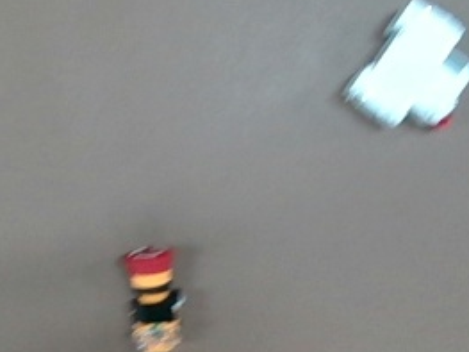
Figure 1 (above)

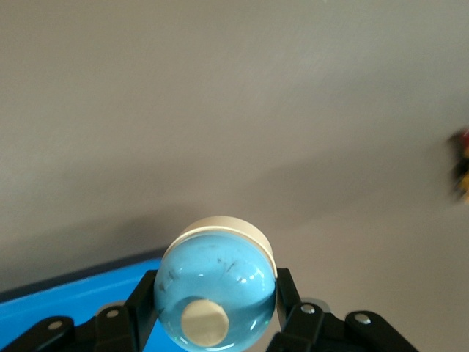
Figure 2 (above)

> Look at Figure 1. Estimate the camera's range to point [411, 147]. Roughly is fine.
536 millimetres
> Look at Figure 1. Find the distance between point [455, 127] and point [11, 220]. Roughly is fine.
346 millimetres
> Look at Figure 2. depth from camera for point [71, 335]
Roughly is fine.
103 millimetres
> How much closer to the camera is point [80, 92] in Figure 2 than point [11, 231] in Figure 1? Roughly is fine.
281 millimetres
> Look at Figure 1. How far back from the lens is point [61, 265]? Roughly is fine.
531 millimetres
